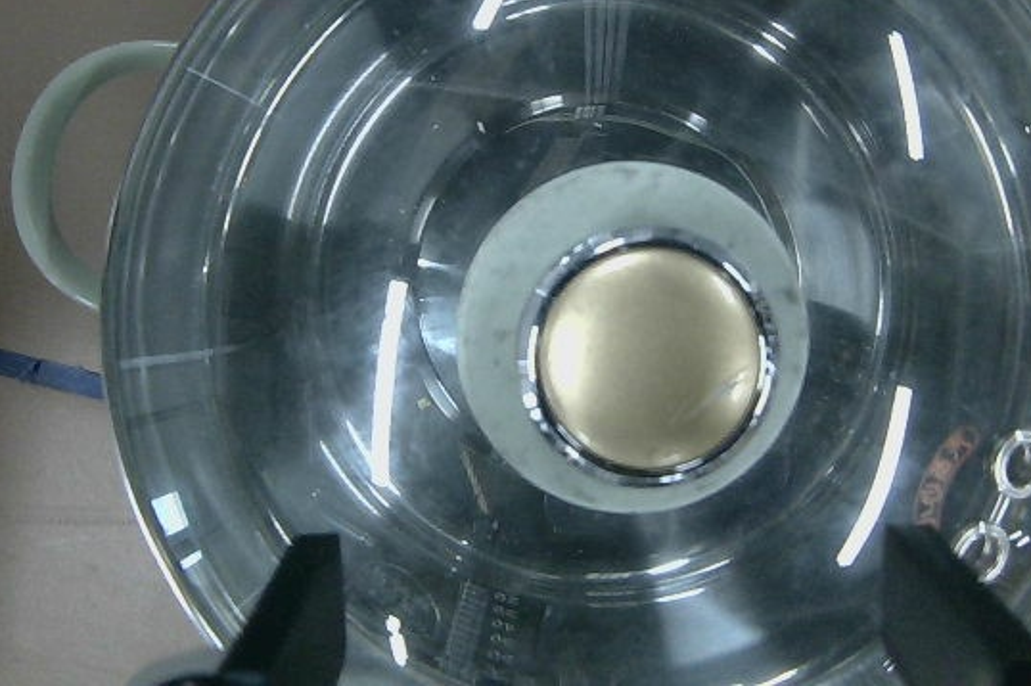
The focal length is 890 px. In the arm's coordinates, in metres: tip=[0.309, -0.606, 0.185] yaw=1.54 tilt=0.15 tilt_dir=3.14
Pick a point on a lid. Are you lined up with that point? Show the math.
Lid: at (491, 322)
Spot straight below the gripper: (577, 407)
Offset right in the image ≈ -0.021 m
Offset up in the image ≈ 0.041 m
Image right, in the arm's axes = (cos(yaw), sin(yaw)) = (cos(1.54), sin(1.54)) = (0.031, 1.000)
Image up, in the arm's axes = (-sin(yaw), cos(yaw)) = (-1.000, 0.031)
Move = offset right × image right + offset up × image up = -0.021 × (0.031, 1.000) + 0.041 × (-1.000, 0.031) = (-0.042, -0.020) m
Goal = tip + move = (0.309, -0.606) + (-0.042, -0.020) = (0.267, -0.626) m
Length of the move = √((-0.042)² + (-0.020)²) = 0.047 m
Lined up (within 0.02 m)? 0.047 ≥ 0.02, so no
